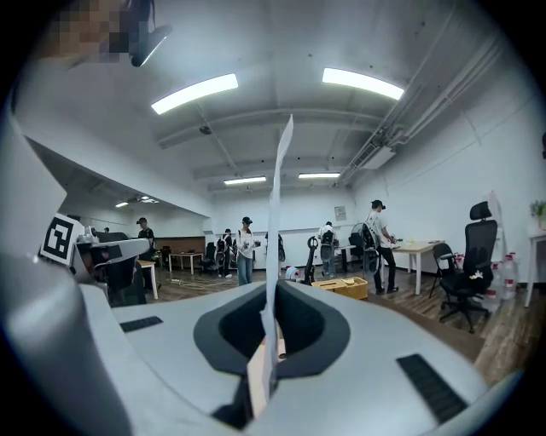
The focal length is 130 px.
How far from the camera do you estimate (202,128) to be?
160.2 centimetres

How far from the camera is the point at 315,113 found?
83.63 inches

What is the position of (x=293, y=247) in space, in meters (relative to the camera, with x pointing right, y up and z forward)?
(0.613, -1.034, 4.528)

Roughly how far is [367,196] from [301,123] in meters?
3.16

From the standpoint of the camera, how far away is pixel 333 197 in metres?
4.62

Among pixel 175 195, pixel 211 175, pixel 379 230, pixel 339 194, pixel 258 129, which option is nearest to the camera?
pixel 379 230

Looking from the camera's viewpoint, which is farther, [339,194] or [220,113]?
[339,194]

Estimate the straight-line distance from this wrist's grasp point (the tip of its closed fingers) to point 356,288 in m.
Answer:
0.71

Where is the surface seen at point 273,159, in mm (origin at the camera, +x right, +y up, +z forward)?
(-98, 1736, 3601)

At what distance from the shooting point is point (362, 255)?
12.446 ft

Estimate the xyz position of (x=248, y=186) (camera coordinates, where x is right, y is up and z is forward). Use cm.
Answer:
(-99.2, 112.2, 444.1)

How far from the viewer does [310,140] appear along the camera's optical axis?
286.5 centimetres

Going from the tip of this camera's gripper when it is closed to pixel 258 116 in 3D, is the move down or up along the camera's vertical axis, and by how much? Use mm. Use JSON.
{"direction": "up", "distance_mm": 2091}

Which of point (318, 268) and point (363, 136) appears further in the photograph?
point (318, 268)

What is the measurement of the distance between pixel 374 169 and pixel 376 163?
278mm

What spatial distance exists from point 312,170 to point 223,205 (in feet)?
11.40

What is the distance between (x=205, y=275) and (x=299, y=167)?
15.064ft

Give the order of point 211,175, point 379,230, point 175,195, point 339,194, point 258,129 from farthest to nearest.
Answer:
point 339,194 → point 211,175 → point 175,195 → point 258,129 → point 379,230

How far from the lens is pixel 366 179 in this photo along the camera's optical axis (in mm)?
3663

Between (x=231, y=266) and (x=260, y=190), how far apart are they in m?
3.11

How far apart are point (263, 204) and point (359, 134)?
372.1 cm

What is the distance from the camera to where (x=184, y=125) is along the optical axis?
81.38 inches

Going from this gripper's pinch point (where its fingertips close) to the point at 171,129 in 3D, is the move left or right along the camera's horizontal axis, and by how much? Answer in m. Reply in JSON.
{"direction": "left", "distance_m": 2.330}

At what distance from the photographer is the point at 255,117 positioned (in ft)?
7.18

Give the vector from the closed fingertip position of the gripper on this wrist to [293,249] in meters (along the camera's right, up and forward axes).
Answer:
(0.589, -1.072, 4.410)

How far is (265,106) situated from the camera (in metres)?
2.03

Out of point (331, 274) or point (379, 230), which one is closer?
point (379, 230)
